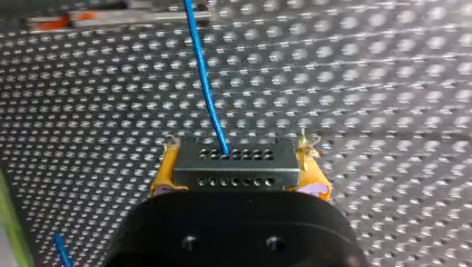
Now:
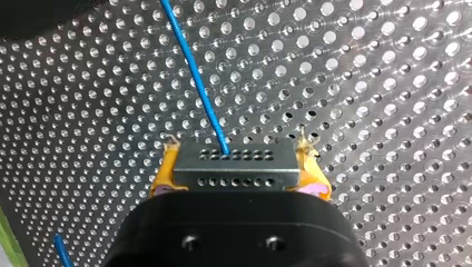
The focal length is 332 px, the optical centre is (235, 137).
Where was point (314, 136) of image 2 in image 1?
hidden
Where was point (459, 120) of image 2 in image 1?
[433, 241]
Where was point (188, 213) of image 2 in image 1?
on the gripper
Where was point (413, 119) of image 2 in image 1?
[396, 235]
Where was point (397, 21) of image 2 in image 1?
[386, 162]
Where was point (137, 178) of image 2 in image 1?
hidden
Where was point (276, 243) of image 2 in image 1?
on the gripper
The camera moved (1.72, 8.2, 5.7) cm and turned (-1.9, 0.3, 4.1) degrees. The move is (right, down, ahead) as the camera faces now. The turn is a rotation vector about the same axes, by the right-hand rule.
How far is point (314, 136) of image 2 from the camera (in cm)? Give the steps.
Same point in image 1: hidden, so can't triangulate
Depth by eye ≈ 28.6 cm
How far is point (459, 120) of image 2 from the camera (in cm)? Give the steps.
Same point in image 1: (433, 241)
Lens distortion: small
Without the rotation = (433, 241) rotated by (1.9, -0.3, -4.1) degrees = (435, 215)
Parallax in y = 215 - 120 = 95 px
Pixels from centre = 215 - 137 = 78 px
Depth = (focal length * move down - pixels from centre * move ahead) / parallax = (332 * 8.2 - 78 * 5.7) / 95 = (2722.4 - 444.6) / 95 = 2277.8 / 95 = 24.0 cm
